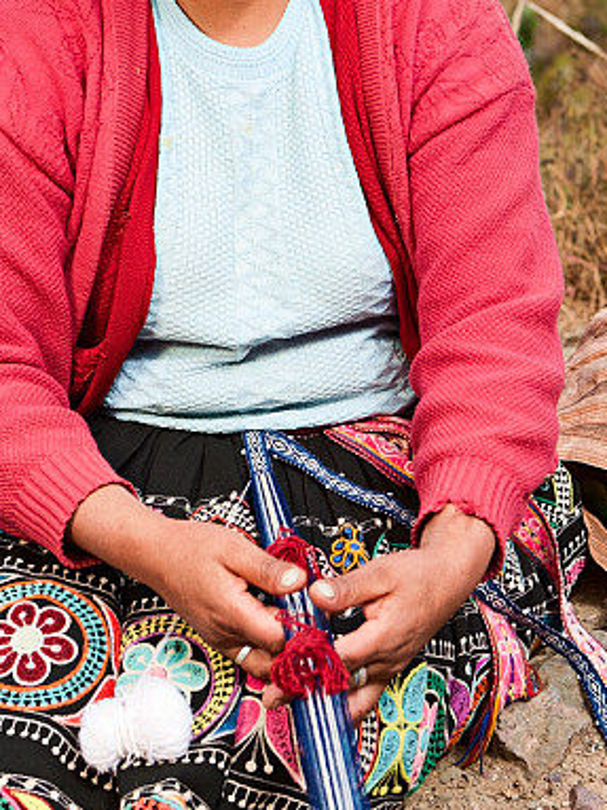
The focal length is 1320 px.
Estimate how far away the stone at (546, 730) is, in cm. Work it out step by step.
Opposite edges: (498, 748), (582, 702)
Physical size ~ 13.1 cm
Apparent size = sqrt((582 - 498)**2 + (748 - 702)**2) = 96 px
Depth = focal length * physical size / apparent size = 1320 * 13.1 / 96 = 180.1 cm
